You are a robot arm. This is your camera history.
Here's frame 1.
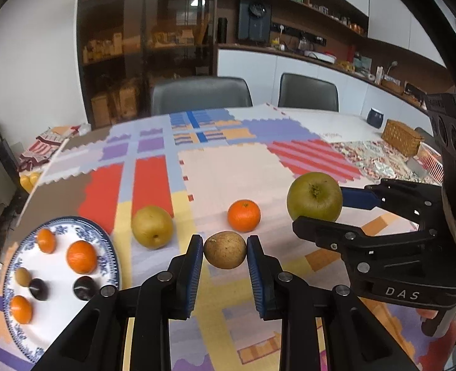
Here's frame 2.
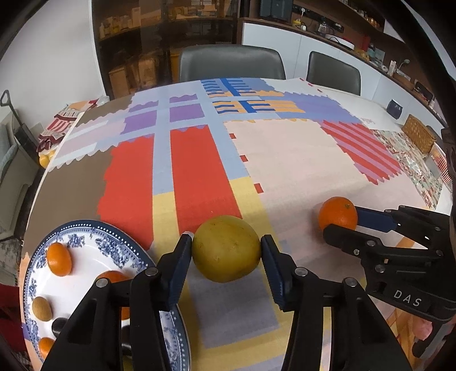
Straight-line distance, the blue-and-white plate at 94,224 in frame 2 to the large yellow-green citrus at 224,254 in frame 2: 5 inches.
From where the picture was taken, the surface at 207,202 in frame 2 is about 7 inches away.
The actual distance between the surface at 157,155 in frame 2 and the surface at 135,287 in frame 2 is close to 7 inches.
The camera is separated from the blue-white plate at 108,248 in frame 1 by 7 inches.
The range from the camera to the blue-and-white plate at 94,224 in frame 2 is 5 inches.
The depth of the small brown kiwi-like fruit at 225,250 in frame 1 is 4 inches.
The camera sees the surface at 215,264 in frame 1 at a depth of 4 inches.
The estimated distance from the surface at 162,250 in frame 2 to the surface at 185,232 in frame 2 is 1 inch.
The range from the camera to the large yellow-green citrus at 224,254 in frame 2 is 4 inches.
